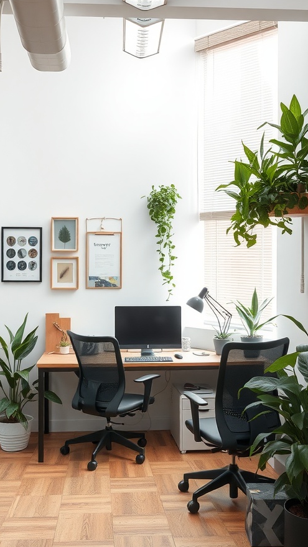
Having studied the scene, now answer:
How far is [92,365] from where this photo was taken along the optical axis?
3.89 metres

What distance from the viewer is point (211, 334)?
182 inches

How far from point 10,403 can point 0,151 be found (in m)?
2.11

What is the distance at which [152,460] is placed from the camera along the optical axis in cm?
404

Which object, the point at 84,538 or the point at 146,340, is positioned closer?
the point at 84,538

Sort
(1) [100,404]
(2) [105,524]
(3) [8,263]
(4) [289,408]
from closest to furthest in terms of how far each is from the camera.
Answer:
(4) [289,408] → (2) [105,524] → (1) [100,404] → (3) [8,263]

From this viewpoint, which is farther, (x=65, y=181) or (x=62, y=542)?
(x=65, y=181)

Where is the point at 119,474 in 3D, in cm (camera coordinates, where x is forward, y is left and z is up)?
(378, 24, -141)

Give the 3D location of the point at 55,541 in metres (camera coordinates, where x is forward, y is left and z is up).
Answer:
(2.85, 0.52, -1.41)

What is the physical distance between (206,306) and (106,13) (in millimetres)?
2619

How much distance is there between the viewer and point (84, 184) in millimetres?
4678

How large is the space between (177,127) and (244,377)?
2.51 meters

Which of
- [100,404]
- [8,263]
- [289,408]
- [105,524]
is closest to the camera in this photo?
[289,408]

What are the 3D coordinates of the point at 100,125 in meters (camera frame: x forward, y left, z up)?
(4.69, 0.47, 1.29)

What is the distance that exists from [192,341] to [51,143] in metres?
2.11

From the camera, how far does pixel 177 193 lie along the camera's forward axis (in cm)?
470

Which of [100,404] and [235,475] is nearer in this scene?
[235,475]

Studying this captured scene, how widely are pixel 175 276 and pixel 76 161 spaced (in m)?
1.32

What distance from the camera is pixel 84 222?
184 inches

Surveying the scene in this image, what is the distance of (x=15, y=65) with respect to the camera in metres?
4.62

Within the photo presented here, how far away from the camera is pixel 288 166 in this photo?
2.94 meters

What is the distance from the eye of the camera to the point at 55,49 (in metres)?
2.89

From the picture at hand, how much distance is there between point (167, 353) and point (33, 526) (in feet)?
6.06
